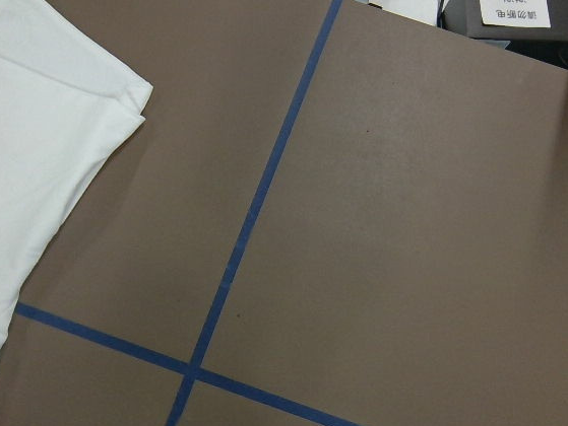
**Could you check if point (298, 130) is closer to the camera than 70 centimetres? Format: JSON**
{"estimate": true}

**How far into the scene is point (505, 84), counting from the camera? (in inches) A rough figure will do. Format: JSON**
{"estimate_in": 19}

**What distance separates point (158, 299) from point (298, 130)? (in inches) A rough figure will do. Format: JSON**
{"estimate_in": 8}

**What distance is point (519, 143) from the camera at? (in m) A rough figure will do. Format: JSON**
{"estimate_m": 0.46}

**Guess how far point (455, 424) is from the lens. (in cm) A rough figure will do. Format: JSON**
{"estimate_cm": 40}

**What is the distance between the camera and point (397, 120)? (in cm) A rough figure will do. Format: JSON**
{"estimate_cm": 46}

